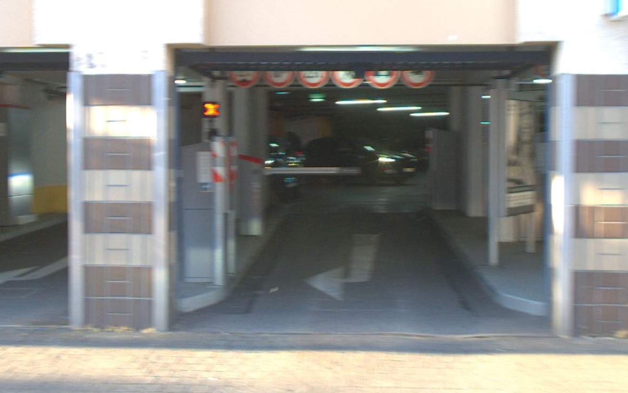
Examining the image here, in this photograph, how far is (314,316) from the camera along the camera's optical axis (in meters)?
7.84

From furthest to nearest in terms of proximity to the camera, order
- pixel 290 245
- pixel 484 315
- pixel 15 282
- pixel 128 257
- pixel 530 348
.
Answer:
1. pixel 290 245
2. pixel 15 282
3. pixel 484 315
4. pixel 128 257
5. pixel 530 348

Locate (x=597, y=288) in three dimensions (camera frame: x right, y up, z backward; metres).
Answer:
(2.25, -0.69, -6.96)

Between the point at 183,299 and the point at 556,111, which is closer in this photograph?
the point at 556,111

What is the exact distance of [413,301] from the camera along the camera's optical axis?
8481 mm

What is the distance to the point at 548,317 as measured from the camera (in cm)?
771

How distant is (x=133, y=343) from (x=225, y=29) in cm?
255

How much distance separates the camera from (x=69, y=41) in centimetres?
704

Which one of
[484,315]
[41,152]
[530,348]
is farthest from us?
[41,152]

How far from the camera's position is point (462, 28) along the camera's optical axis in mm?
7104

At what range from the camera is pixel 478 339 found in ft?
22.6

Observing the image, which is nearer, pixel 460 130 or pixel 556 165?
pixel 556 165

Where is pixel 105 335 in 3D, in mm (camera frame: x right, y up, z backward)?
(-1689, -1073, -7029)

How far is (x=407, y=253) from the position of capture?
11539 mm

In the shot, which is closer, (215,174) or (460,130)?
(215,174)

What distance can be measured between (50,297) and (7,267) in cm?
223

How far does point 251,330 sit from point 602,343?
277cm

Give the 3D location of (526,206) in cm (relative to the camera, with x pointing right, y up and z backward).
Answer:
(244, -11, -1004)

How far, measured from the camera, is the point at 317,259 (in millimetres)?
11133

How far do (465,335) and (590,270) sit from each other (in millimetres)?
1113

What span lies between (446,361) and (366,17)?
8.82 ft

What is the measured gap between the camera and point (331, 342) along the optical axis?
6.79 meters

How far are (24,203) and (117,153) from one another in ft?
26.9
